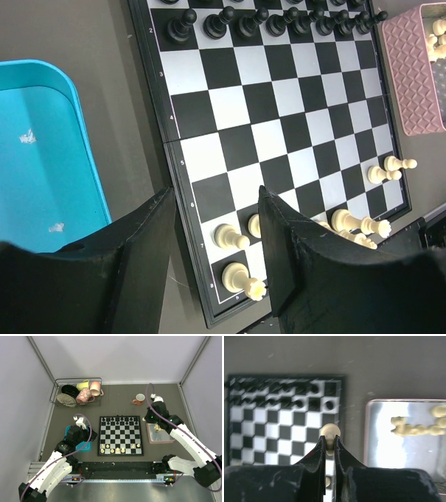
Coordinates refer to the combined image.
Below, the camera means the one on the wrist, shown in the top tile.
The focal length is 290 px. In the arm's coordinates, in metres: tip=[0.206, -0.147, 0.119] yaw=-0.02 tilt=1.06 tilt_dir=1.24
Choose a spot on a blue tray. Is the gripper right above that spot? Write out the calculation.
Blue tray: at (26, 150)
Where the gripper would land: (164, 193)
Gap right in the image ≈ -0.096 m
Gap up in the image ≈ 0.031 m
Image right, in the arm's axes = (cos(yaw), sin(yaw)) = (cos(-0.02), sin(-0.02)) = (1.000, -0.020)
Image up, in the arm's axes = (-sin(yaw), cos(yaw)) = (0.020, 1.000)
Move = gap right × image right + gap up × image up = -0.096 × (1.000, -0.020) + 0.031 × (0.020, 1.000) = (-0.095, 0.033) m
New position = tip + move = (0.206, -0.147) + (-0.095, 0.033) = (0.111, -0.114) m
Length of the move = √((-0.095)² + 0.033²) = 0.101 m
Lined up (within 0.02 m)? 0.101 ≥ 0.02, so no
